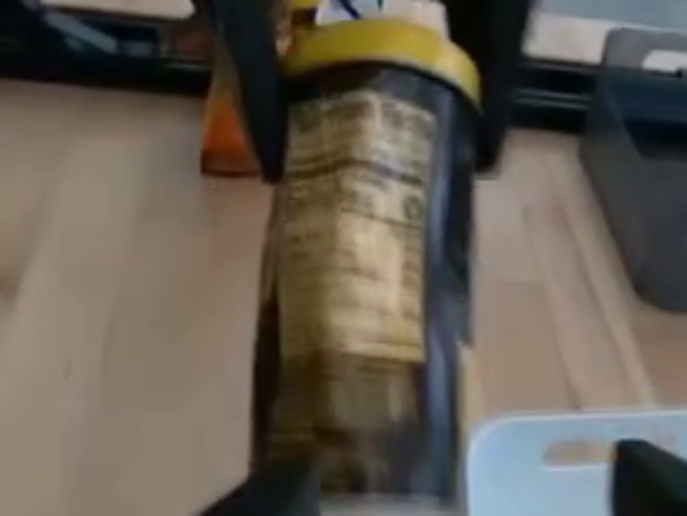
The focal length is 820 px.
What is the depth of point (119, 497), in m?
0.344
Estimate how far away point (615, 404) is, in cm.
42.0
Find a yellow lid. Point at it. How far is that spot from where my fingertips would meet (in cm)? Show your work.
Where the fingertips would meet: at (459, 488), depth ≈ 10.9 cm
Yellow lid: at (394, 41), depth ≈ 17.9 cm
Ahead = object depth - fingertip depth = 17.9 - 10.9 = 7.0 cm
Right of the fingertips ≈ -0.7 cm
Down from the fingertips ≈ -8.7 cm
Distance = √(ahead² + right² + down²) = √(7.0² + (-0.7)² + (-8.7)²) = 11.2 cm
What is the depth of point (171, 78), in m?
0.552
